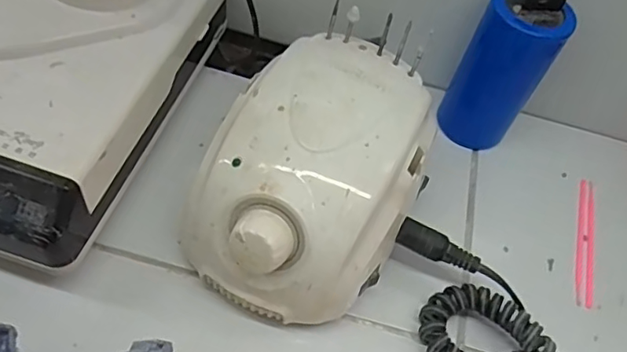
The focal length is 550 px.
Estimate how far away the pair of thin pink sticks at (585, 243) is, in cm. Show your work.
Edge pixels: (584, 179), (584, 306)
Physical span ≈ 8.0 cm
Span in the image = 306 - 179 = 127 px
Distance from the camera = focal length · physical span / span in the image = 550 · 8.0 / 127 = 34.6 cm
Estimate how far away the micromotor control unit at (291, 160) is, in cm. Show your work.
Edge pixels: (374, 44), (251, 311)
Physical span ≈ 15.6 cm
Span in the image = √((374 - 251)² + (311 - 44)²) = 294 px
Distance from the camera = focal length · physical span / span in the image = 550 · 15.6 / 294 = 29.2 cm
